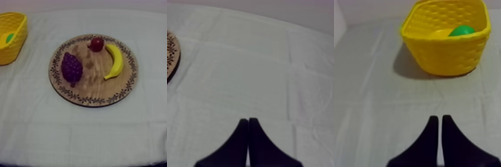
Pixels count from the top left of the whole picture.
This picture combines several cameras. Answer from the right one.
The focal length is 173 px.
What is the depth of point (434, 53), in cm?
33.2
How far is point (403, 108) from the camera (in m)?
0.34
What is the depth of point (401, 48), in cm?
50.0
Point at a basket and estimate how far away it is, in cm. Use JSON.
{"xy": [444, 53], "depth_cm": 32.8}
